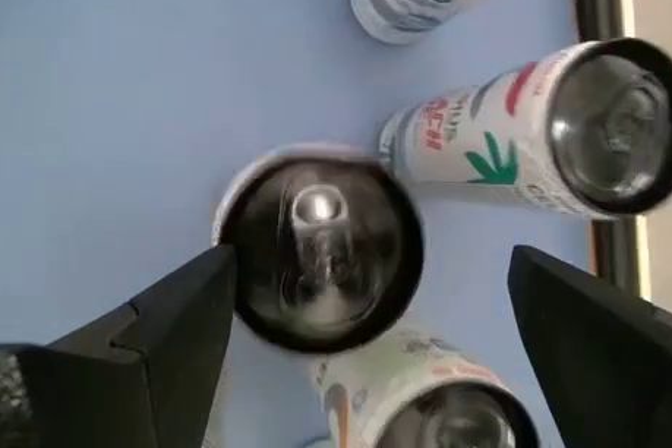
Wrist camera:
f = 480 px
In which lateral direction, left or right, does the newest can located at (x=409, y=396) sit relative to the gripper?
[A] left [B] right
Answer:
B
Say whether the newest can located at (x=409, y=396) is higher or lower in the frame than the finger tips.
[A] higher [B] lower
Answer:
B
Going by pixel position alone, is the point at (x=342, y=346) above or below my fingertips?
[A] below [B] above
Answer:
A
